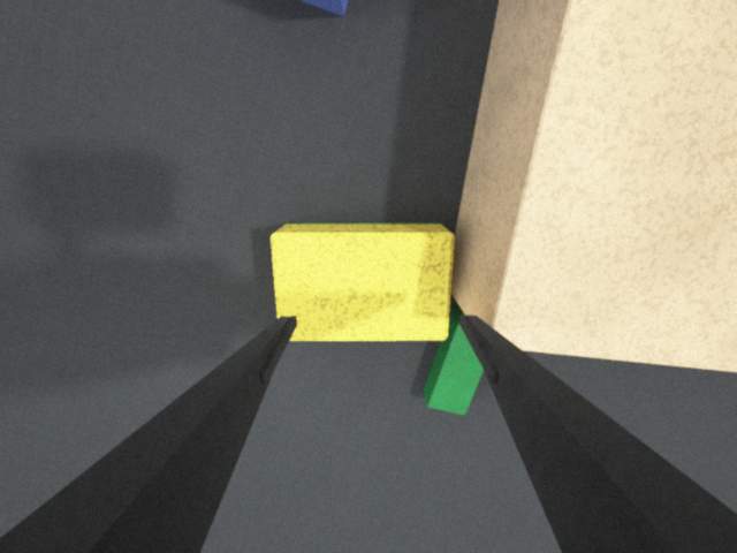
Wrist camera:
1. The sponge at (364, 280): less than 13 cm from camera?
no
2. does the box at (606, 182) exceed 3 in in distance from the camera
yes
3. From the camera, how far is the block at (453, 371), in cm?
22.1 cm
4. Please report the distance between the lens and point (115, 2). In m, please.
0.178 m
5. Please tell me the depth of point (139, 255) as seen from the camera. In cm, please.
21.6 cm
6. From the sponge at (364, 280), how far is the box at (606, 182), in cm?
10.9 cm
